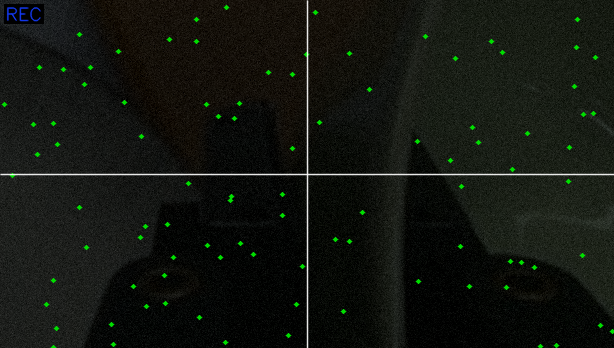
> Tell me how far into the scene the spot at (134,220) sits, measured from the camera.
~7.1 in
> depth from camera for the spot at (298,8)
~8.9 in
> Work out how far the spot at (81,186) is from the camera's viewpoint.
~7.1 in
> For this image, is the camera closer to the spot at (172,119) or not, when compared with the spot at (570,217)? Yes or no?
no
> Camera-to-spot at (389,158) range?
~2.9 in
